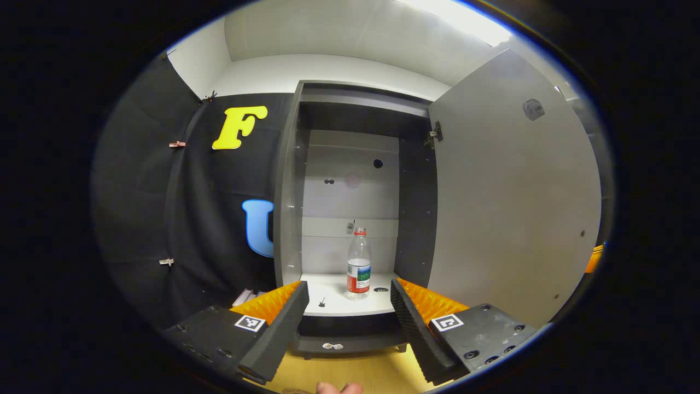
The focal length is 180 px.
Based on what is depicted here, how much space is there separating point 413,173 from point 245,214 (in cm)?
69.4

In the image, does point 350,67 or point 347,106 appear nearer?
point 347,106

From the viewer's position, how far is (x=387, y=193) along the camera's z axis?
0.618 metres

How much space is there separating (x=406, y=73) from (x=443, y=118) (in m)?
1.110

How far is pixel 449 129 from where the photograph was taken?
0.314 m

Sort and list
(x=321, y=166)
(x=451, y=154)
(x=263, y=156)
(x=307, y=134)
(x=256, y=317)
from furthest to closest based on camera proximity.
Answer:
1. (x=263, y=156)
2. (x=321, y=166)
3. (x=307, y=134)
4. (x=451, y=154)
5. (x=256, y=317)

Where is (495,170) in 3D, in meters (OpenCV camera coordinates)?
(0.232, -0.052, 0.202)

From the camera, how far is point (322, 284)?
0.477 m

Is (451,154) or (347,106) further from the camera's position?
(347,106)

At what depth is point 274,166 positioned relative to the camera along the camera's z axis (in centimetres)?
71.7

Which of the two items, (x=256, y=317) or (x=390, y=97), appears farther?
(x=390, y=97)

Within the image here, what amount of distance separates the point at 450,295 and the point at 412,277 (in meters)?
0.194

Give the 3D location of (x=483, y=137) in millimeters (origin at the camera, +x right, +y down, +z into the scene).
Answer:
(233, -121, 219)

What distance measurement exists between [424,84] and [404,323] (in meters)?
1.513

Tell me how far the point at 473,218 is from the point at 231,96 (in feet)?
4.084

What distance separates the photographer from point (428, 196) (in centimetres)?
41.9

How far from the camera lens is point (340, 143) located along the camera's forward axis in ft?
1.983

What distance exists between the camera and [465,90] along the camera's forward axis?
227 mm

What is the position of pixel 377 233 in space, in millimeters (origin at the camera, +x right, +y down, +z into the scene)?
(101, 137, 598)

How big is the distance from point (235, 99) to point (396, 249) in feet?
3.922

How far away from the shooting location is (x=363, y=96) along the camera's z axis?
1.182ft

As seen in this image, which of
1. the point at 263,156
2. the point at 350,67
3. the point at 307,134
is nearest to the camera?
the point at 307,134

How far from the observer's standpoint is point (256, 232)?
66.7 cm
